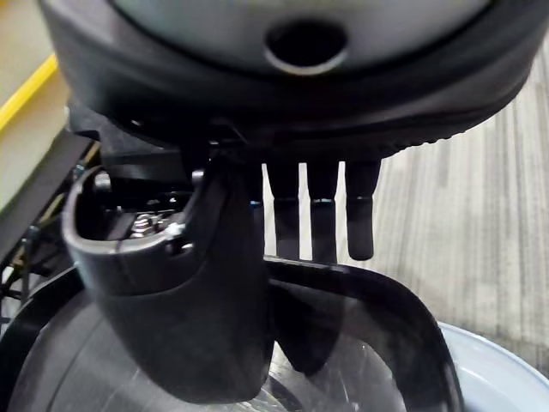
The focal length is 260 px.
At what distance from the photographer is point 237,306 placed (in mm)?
67

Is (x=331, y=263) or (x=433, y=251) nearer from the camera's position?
(x=331, y=263)

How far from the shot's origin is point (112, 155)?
61 mm

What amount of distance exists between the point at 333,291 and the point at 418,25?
0.346 ft

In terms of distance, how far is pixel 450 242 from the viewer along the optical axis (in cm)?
61.1

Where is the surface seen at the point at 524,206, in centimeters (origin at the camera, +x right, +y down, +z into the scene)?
(54.1, -0.7, 56.6)

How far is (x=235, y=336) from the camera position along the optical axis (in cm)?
6.9

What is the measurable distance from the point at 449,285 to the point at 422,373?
59.7 cm

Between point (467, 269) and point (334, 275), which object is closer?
point (334, 275)

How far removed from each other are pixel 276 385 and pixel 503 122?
2.718 ft

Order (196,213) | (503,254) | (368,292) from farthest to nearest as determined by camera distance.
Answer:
(503,254)
(368,292)
(196,213)

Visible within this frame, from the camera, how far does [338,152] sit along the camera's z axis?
73 mm

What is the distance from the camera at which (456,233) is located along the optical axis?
614mm

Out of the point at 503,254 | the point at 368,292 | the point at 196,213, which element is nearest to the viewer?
the point at 196,213

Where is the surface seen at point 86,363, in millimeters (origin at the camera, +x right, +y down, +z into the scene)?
(-120, 96, 160)

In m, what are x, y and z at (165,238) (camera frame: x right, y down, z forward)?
(-0.021, 0.005, 0.048)

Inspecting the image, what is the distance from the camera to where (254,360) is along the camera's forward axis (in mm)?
81

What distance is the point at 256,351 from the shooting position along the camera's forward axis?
8.1 cm

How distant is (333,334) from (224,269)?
7.6cm

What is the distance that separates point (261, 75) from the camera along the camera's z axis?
49 millimetres

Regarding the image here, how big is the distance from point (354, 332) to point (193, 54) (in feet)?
0.379

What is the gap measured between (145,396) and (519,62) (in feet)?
0.662
